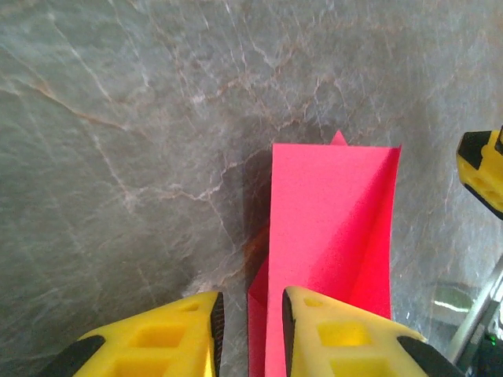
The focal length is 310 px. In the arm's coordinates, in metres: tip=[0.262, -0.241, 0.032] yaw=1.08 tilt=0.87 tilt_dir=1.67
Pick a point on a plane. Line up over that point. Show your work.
Plane: pixel (330, 221)
Where the gripper would land: (212, 288)
Error right in the image ~ 0.047 m
Error up in the image ~ 0.021 m
Image right, in the arm's axes = (cos(yaw), sin(yaw)) = (cos(1.08), sin(1.08)) = (0.471, 0.882)
Image up, in the arm's axes = (-sin(yaw), cos(yaw)) = (-0.882, 0.471)
Move = error right * image right + error up * image up = 0.047 * (0.471, 0.882) + 0.021 * (-0.882, 0.471) = (0.004, 0.051) m
Goal = tip + move = (0.262, -0.241) + (0.004, 0.051) = (0.266, -0.190) m
Distance to move = sqrt(0.004**2 + 0.051**2) = 0.051 m
Lined up before the move (within 0.02 m)? 0.051 >= 0.02, so no
